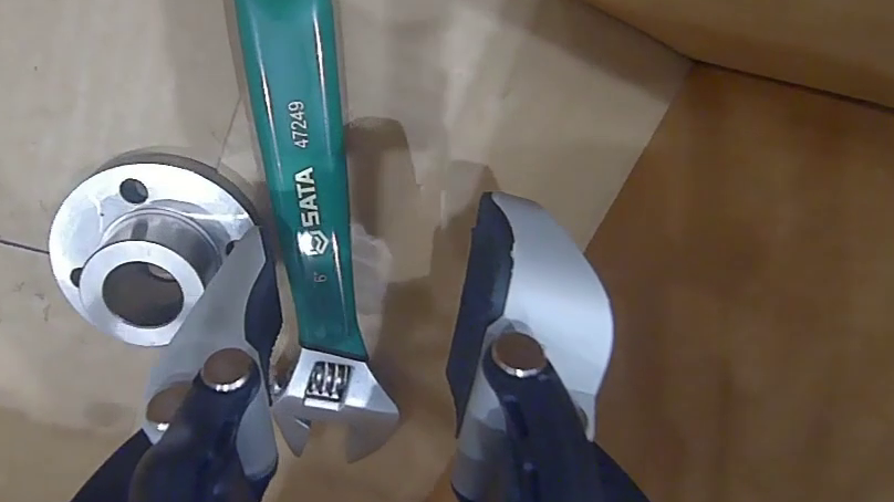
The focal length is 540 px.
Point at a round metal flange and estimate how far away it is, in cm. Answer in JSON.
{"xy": [139, 238], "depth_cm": 12.6}
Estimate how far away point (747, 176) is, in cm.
12.0
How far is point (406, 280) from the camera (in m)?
0.160
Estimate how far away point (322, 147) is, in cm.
12.8
